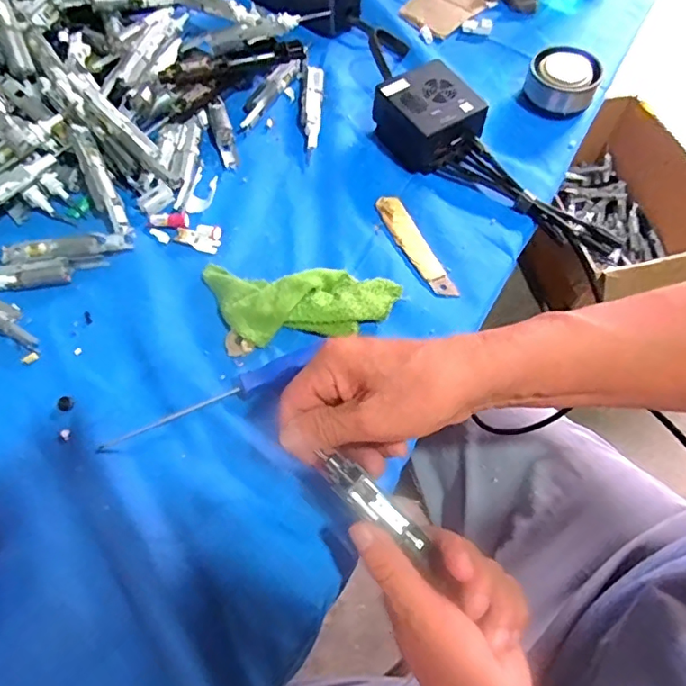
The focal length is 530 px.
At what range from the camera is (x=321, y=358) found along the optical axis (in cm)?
30.2

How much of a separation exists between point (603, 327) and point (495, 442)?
22.4 cm

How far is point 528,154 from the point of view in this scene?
0.498 m

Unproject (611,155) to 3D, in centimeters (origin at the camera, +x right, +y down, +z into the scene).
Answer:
(60.9, -42.5, 119.0)

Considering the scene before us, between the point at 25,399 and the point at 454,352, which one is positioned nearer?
the point at 454,352

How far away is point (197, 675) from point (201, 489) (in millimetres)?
106

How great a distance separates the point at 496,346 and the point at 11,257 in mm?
380

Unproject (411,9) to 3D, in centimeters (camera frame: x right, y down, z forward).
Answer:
(7.7, -37.5, 59.1)

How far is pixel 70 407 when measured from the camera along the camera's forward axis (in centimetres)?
37.9

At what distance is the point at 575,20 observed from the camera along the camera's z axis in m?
0.592

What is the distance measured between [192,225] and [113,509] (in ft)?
0.778

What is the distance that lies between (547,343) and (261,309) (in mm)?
209

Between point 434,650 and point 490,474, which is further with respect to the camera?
point 490,474

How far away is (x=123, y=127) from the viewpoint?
0.443 meters

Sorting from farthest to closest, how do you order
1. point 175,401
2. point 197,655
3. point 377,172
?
point 377,172
point 175,401
point 197,655

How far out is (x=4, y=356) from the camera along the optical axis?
0.397 meters

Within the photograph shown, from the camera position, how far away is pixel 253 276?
1.416ft

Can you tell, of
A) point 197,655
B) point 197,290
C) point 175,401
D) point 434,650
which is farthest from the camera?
point 197,290

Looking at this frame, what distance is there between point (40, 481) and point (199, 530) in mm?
113

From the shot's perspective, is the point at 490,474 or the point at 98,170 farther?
the point at 490,474

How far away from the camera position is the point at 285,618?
1.047 feet

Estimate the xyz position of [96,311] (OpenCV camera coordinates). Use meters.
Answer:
(-0.194, -0.025, 0.415)

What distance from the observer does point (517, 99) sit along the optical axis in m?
0.527
